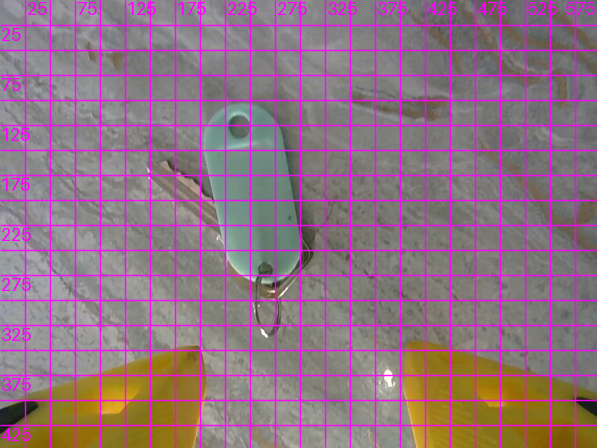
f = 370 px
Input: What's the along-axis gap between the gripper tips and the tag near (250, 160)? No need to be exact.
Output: 3 centimetres
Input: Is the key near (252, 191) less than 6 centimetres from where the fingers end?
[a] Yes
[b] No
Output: [a]
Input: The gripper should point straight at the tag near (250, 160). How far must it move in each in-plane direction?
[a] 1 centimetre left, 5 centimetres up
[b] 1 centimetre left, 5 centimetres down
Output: [a]
